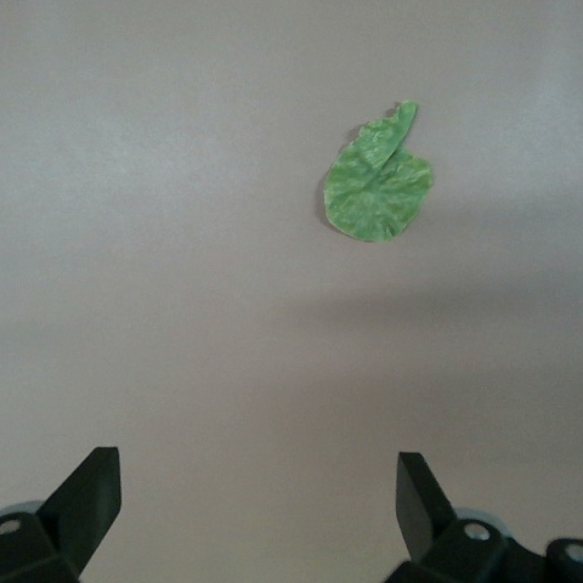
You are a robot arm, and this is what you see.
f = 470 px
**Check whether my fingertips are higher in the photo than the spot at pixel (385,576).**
yes

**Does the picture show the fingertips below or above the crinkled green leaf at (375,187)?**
below

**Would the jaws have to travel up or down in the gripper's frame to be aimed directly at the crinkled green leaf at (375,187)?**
up

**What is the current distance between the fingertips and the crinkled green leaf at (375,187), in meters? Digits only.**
0.399

